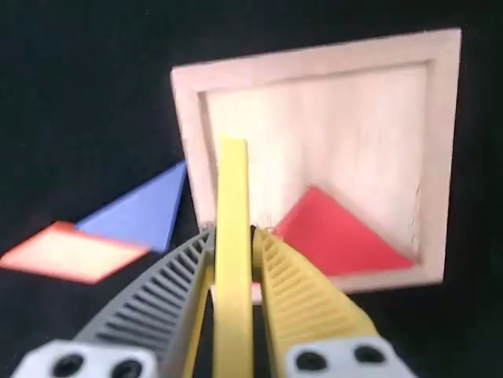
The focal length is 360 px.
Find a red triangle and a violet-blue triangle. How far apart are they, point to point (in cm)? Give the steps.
Red triangle: at (330, 240), depth ≈ 17.8 cm
Violet-blue triangle: at (145, 213), depth ≈ 17.5 cm
Offset across the image ≈ 9.2 cm
Depth offset = 17.8 − 17.5 = 0.3 cm
Straight-line distance = √(offset across the image² + depth offset²) = √(9.2² + 0.3²) = 9.2 cm
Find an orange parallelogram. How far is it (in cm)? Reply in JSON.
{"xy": [67, 252], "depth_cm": 18.4}
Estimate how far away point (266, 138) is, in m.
0.163
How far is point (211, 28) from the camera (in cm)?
14.9
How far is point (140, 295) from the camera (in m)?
0.092
